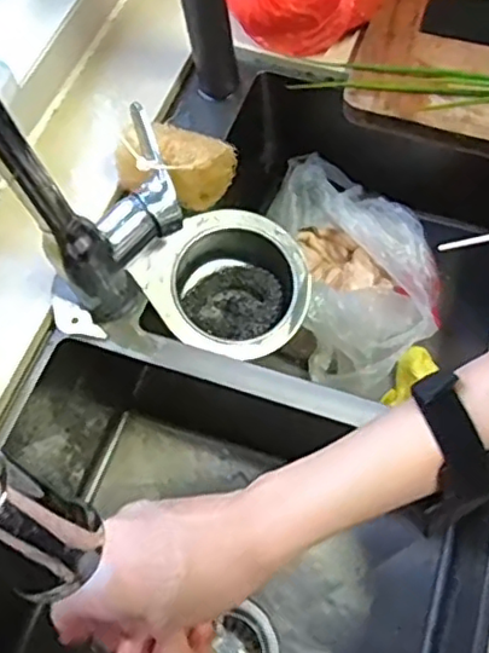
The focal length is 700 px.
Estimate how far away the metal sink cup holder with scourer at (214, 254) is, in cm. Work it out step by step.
Endpoints: (184, 220), (279, 350)
True span ~ 14.3 cm
Apparent span = sqrt((279 - 184)**2 + (350 - 220)**2) = 161 px
Depth = focal length * true span / apparent span = 700 * 14.3 / 161 = 62.2 cm
